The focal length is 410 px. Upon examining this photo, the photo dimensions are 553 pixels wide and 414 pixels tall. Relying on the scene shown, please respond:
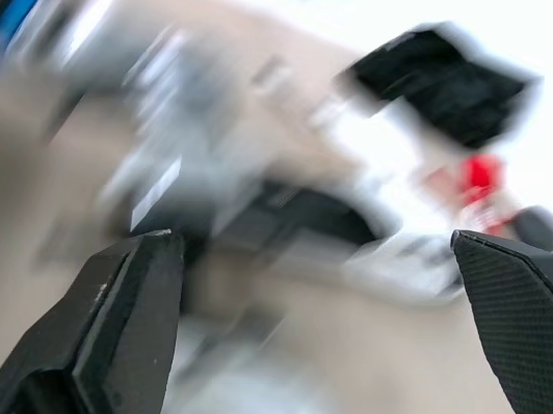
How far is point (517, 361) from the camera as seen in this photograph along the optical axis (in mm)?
76

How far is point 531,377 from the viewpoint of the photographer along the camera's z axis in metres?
0.071

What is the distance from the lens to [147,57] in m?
0.249

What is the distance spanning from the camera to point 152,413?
73 millimetres

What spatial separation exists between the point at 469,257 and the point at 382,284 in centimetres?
21.8

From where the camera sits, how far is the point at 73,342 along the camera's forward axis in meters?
0.058

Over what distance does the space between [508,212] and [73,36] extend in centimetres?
53.6

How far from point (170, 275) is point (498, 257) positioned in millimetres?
70

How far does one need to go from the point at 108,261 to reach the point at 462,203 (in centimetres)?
50.8

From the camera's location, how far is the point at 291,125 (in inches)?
18.15

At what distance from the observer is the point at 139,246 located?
0.080 metres

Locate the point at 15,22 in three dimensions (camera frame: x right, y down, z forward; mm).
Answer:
(-136, -96, 208)

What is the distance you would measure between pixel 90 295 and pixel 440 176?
539mm

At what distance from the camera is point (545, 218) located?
51.1cm

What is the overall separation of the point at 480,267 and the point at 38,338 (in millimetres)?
87

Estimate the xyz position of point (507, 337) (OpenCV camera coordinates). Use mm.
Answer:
(46, 26, 79)

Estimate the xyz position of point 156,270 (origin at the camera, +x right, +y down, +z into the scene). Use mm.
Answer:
(-23, 12, 79)

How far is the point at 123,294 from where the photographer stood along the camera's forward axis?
0.218 feet
